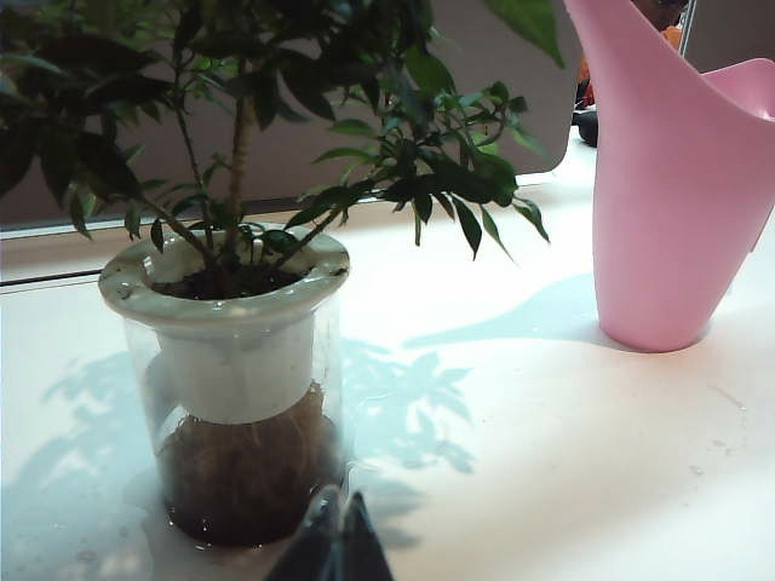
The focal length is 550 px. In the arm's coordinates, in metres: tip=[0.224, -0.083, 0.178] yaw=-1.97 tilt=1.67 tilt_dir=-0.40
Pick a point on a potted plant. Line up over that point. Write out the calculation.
Potted plant: pixel (235, 400)
Spot straight below the gripper: below the picture
Gap right in the picture ~ -0.066 m
Gap up in the picture ~ 0.136 m
Picture right, in the arm's axes = (cos(yaw), sin(yaw)) = (cos(-1.97), sin(-1.97)) = (-0.389, -0.921)
Picture up, in the arm's axes = (-sin(yaw), cos(yaw)) = (0.921, -0.389)
Move = gap right * picture right + gap up * picture up = -0.066 * (-0.389, -0.921) + 0.136 * (0.921, -0.389) = (0.151, 0.008) m
New position = tip + move = (0.224, -0.083) + (0.151, 0.008) = (0.375, -0.075) m
Distance to move = sqrt(0.151**2 + 0.008**2) = 0.151 m
Lined up before moving (within 0.02 m)? 0.151 >= 0.02, so no
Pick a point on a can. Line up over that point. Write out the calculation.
Can: pixel (672, 206)
Spot straight below the gripper: below the picture
Gap right in the picture ~ 0.192 m
Gap up in the picture ~ 0.297 m
Picture right, in the arm's axes = (cos(yaw), sin(yaw)) = (cos(-1.97), sin(-1.97)) = (-0.389, -0.921)
Picture up, in the arm's axes = (-sin(yaw), cos(yaw)) = (0.921, -0.389)
Move = gap right * picture right + gap up * picture up = 0.192 * (-0.389, -0.921) + 0.297 * (0.921, -0.389) = (0.199, -0.292) m
New position = tip + move = (0.224, -0.083) + (0.199, -0.292) = (0.423, -0.375) m
Distance to move = sqrt(0.199**2 + (-0.292)**2) = 0.353 m
Lined up before moving (within 0.02 m)? 0.353 >= 0.02, so no
